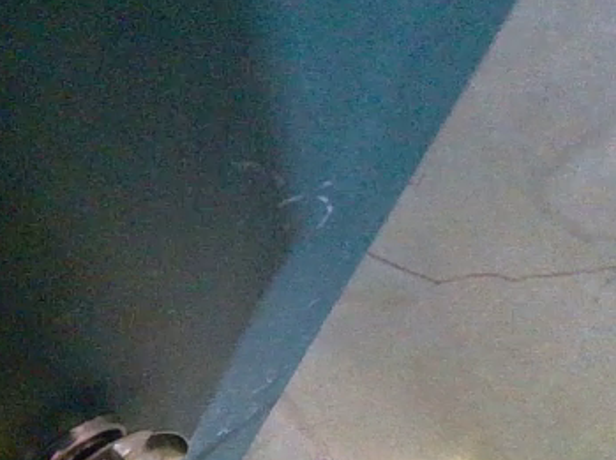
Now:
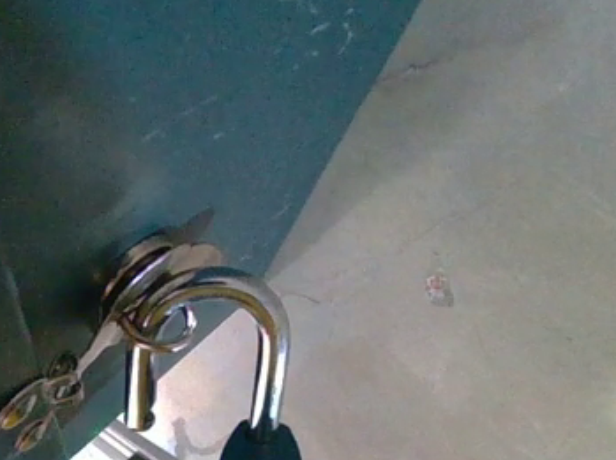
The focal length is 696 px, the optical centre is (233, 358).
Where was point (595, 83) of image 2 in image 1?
[441, 355]
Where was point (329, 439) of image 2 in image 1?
out of view
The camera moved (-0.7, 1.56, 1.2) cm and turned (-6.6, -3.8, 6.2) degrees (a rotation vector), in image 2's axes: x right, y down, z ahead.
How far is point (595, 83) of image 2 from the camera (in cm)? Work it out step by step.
In image 1: (441, 355)
Lens distortion: small
Without the rotation = (441, 355) rotated by (6.6, 3.8, -6.2) degrees = (488, 248)
Parallax in y = 248 - 83 = 165 px
Pixels from centre = 248 - 358 = -110 px
Depth = (focal length * move down - pixels from centre * move ahead) / parallax = (696 * 1.56 - (-110) * 1.2) / 165 = (1085.76 - (-132)) / 165 = 1217.76 / 165 = 7.4 cm
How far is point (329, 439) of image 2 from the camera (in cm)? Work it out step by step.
In image 1: out of view, so can't triangulate
Depth by eye ~ 19.9 cm
